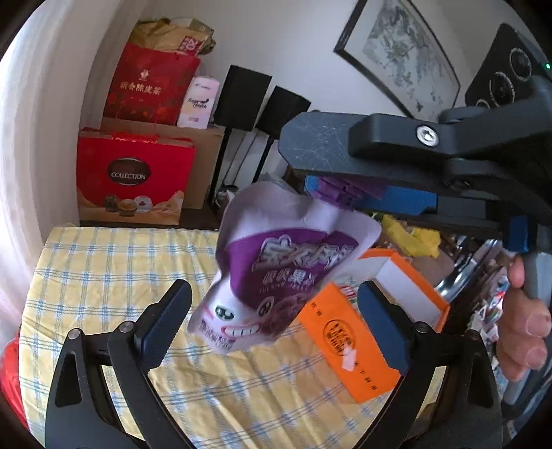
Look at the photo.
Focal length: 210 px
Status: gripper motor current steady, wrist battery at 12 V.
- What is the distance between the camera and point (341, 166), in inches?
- roughly 2.0in
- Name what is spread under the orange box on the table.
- A checked cloth.
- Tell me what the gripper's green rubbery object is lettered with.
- It's purple, not green, with white lettering.
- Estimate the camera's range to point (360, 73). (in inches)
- roughly 38.7in
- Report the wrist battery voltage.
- The wrist battery is at 12 V.
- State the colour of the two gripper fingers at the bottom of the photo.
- The two gripper fingers are black.
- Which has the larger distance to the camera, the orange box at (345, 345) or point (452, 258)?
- point (452, 258)
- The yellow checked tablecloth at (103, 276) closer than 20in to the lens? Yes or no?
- yes
